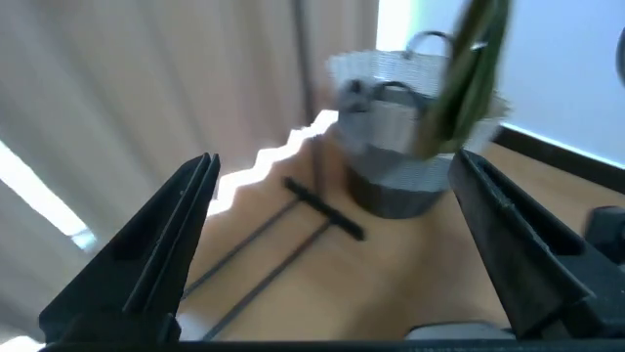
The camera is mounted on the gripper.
1. Guess how far the point at [344, 193] is from the lens.
46.0 inches.
2. Between the point at [344, 193] and the point at [398, 32], what's the distance?
29.5 inches.
3. Where along the depth axis is the point at [64, 92], counting from the camera?
26.5 inches.
4. Identify whichever of the point at [614, 156] and the point at [392, 21] lies farther from the camera.
The point at [392, 21].
5. Let me know the depth of the point at [199, 297].
37.6 inches.
